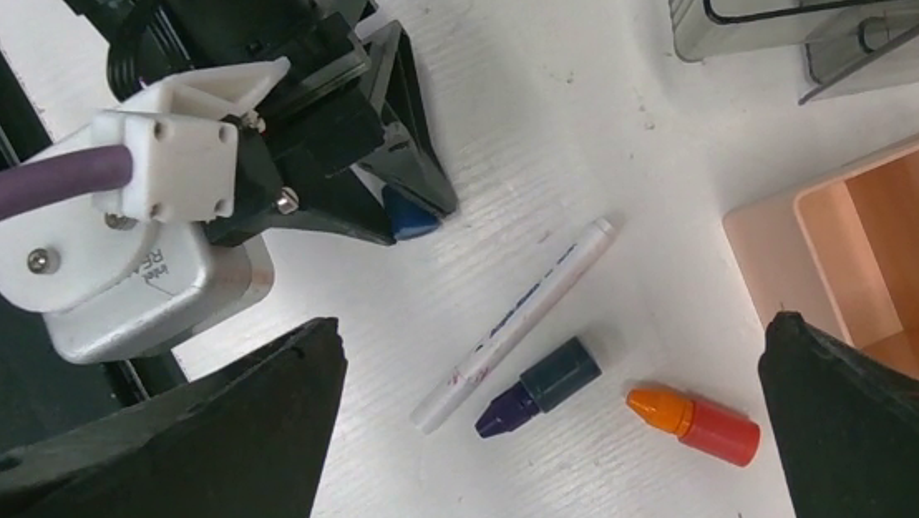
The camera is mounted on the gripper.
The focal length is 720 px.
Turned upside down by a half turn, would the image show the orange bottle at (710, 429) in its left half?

Yes

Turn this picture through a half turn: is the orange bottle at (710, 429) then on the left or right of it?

Left

